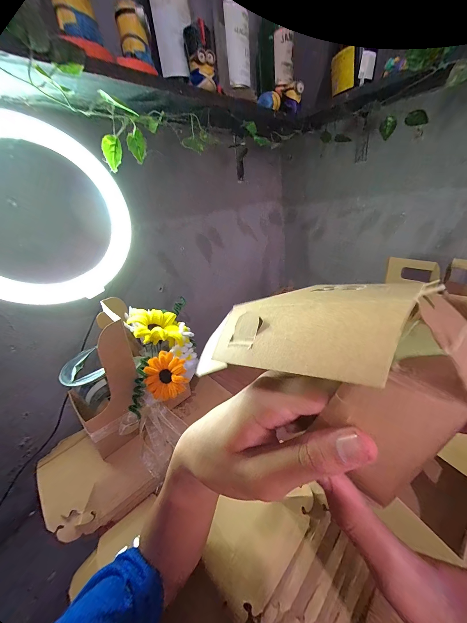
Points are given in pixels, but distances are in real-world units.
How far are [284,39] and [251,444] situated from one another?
0.845 meters

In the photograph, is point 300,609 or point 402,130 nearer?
point 300,609

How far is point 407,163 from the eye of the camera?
22.85 inches

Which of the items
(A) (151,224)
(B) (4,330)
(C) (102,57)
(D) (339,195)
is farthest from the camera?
(D) (339,195)

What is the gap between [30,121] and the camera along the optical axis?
21.38 inches

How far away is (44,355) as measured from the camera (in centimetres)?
44.6

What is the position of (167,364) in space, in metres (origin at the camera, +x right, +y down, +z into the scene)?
(-0.111, 0.089, 0.391)

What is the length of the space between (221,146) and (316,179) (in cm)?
31.5

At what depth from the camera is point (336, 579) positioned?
0.256 metres

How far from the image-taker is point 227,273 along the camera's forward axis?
687 millimetres

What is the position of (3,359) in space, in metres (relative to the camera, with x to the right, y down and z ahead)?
(-0.389, 0.081, 0.395)

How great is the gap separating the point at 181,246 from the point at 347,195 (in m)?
0.515

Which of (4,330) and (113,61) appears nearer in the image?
(113,61)

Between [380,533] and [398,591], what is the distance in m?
0.018

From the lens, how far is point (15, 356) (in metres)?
0.409

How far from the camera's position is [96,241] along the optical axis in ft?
1.876

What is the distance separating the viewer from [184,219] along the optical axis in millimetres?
553

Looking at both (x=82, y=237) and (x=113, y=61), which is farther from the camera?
(x=82, y=237)

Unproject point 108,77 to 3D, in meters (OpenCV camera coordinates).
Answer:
(-0.164, -0.308, 0.308)

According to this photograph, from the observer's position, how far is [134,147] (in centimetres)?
35.5

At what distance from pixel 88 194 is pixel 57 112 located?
5.33 inches

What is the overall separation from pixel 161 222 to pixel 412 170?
0.623 meters

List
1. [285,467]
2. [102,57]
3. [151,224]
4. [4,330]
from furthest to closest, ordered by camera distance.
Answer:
[151,224], [4,330], [102,57], [285,467]
